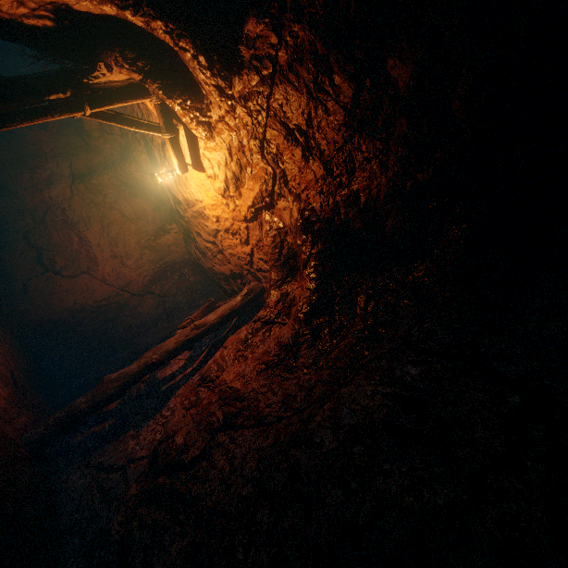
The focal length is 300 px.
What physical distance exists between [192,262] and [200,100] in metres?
5.31

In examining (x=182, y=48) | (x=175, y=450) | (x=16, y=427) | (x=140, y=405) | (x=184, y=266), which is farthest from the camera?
(x=184, y=266)

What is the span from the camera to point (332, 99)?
3.05 metres

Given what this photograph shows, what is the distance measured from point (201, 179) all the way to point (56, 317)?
5.24 metres

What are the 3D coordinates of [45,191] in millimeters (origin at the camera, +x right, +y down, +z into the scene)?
(-6216, -2427, 7755)

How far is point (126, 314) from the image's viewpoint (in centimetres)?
860

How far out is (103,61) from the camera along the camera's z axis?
407cm

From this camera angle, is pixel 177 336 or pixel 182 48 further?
pixel 177 336

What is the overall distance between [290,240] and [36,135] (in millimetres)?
7287

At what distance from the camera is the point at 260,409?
3201 mm

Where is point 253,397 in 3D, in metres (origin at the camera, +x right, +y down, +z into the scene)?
(-0.35, 1.28, 3.37)

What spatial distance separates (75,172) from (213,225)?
4.76 m

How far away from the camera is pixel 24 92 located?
3.72 meters

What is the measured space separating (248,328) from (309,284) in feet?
4.32

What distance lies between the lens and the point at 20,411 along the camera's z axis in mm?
4726

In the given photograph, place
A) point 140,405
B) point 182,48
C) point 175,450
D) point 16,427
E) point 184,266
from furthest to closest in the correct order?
point 184,266 > point 140,405 > point 16,427 > point 182,48 > point 175,450

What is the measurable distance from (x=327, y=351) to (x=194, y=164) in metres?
4.63

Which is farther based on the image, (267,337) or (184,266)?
(184,266)

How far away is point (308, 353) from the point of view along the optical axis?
3565 millimetres

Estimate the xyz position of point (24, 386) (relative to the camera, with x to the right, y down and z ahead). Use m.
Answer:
(-4.71, 1.85, 5.46)

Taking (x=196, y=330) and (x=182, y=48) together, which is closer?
(x=182, y=48)

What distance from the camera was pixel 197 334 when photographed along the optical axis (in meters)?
5.66

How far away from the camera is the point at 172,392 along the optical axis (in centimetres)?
552
